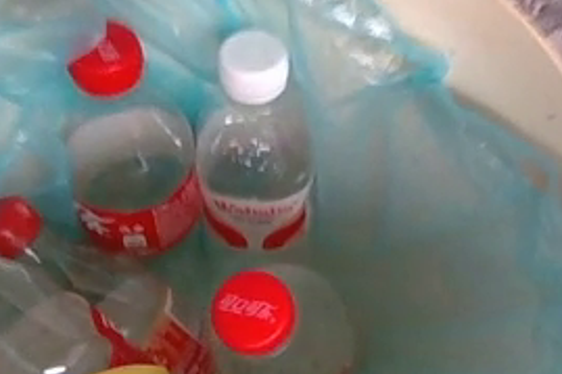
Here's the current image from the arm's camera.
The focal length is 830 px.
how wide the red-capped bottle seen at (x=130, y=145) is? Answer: 5.5 cm
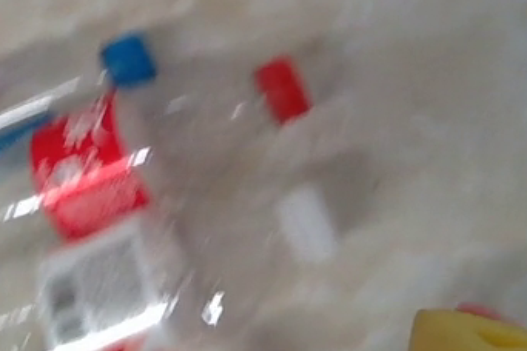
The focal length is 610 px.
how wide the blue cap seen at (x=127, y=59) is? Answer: 2.4 cm
